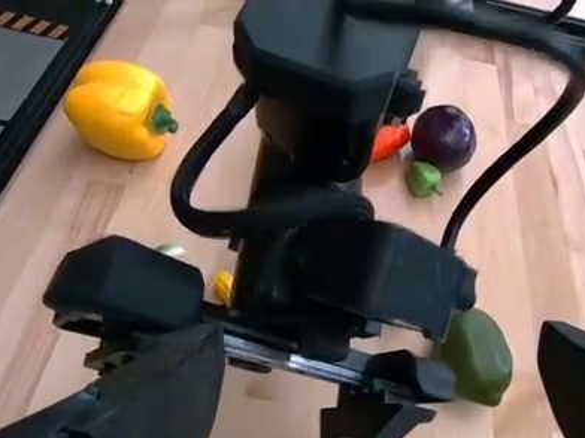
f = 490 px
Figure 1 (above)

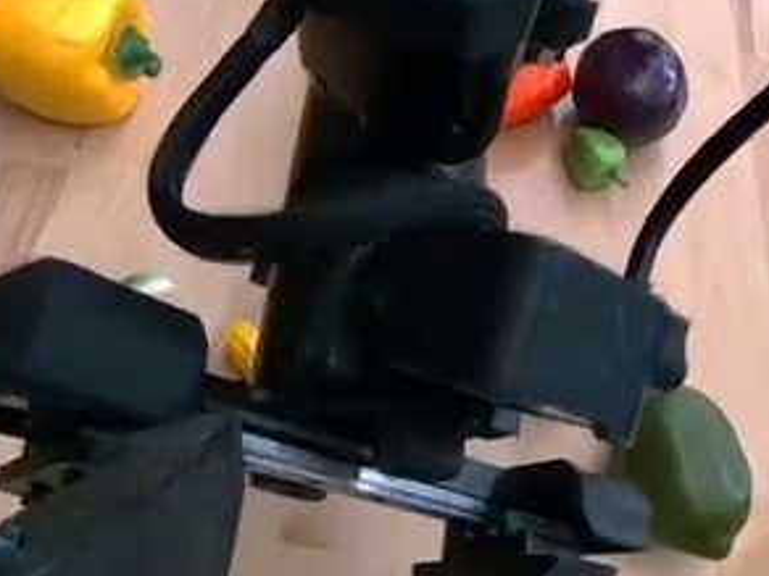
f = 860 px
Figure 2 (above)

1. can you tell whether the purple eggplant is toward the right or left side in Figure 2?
right
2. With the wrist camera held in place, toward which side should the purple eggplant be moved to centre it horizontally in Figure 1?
left
